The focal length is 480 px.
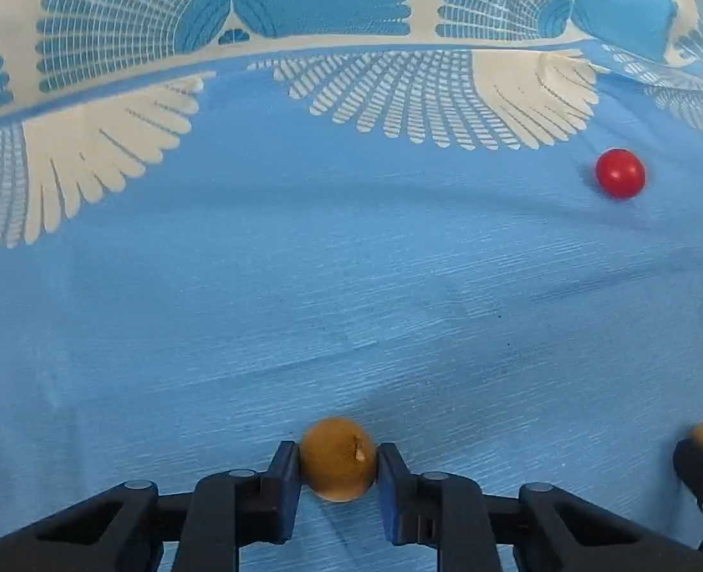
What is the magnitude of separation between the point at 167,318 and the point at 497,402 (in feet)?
0.448

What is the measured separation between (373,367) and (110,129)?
21.5 cm

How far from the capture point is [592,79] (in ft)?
1.028

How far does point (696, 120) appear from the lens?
0.316 metres

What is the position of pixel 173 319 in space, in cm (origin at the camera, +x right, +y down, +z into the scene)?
(-7.3, 1.3, 18.7)

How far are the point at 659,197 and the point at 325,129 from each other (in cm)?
20.7

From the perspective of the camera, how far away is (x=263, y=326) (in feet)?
0.613

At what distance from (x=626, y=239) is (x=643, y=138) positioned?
0.119 m

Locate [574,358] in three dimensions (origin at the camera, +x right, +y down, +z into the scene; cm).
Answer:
(9.4, 2.8, 18.3)

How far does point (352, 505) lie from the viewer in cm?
14.7

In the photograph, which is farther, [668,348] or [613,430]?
[668,348]

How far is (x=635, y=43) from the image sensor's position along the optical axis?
1.160 feet

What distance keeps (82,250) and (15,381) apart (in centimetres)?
7.3

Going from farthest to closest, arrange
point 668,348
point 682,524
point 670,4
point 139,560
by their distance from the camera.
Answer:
1. point 670,4
2. point 668,348
3. point 682,524
4. point 139,560

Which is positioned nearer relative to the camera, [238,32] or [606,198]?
[606,198]

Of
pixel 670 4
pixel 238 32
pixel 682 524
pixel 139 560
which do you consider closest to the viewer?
pixel 139 560

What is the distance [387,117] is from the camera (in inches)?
10.65

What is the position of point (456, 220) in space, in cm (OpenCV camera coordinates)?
(5.0, -3.2, 22.3)

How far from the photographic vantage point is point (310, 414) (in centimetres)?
16.6

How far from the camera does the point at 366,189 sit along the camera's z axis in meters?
0.233

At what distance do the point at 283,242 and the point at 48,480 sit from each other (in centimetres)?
14.2

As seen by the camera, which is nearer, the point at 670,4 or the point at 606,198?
the point at 606,198

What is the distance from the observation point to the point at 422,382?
17.5cm
